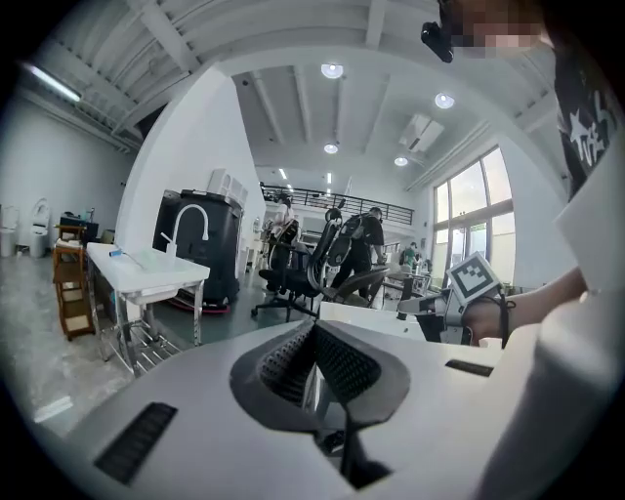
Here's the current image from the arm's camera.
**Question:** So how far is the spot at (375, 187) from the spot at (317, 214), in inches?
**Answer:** ~114.7 in

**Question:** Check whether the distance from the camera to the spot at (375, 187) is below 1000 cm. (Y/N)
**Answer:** Y

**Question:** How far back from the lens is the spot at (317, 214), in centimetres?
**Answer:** ~631.9 cm

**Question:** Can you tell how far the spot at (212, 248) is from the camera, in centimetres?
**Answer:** ~107.1 cm

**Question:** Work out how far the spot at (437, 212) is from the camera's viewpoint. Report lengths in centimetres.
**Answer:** ~469.1 cm

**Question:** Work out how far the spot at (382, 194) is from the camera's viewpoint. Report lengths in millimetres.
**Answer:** ~6144 mm

